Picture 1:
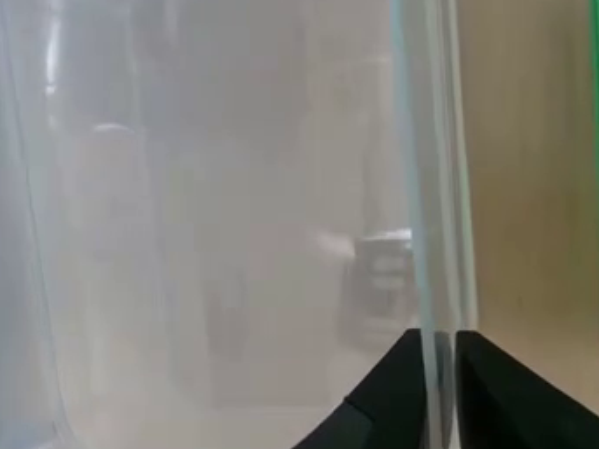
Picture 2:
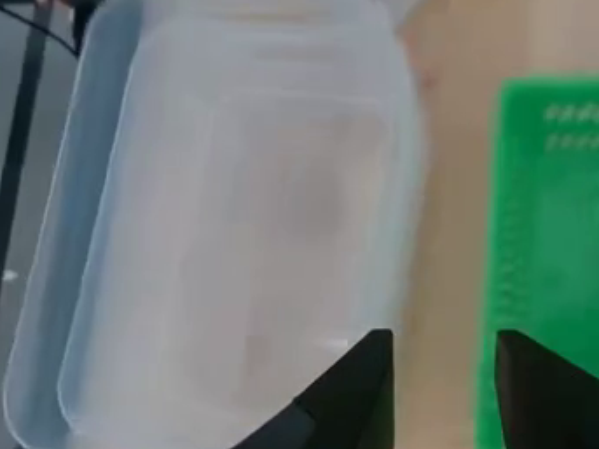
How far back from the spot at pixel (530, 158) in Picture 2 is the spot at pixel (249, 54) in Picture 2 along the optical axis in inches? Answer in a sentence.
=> The range offset of the spot at pixel (249, 54) in Picture 2 beyond the spot at pixel (530, 158) in Picture 2 is 4.1 inches.
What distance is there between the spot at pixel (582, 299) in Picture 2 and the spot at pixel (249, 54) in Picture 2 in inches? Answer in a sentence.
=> The direct distance between the spot at pixel (582, 299) in Picture 2 and the spot at pixel (249, 54) in Picture 2 works out to 9.6 inches.
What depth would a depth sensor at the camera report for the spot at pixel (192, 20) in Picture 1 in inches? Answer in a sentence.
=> In camera coordinates, the spot at pixel (192, 20) in Picture 1 has a depth of 8.8 inches.
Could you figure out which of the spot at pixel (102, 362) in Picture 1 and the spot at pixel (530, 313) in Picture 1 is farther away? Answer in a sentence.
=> Between the spot at pixel (102, 362) in Picture 1 and the spot at pixel (530, 313) in Picture 1, the greater distance from the camera belongs to the spot at pixel (102, 362) in Picture 1.
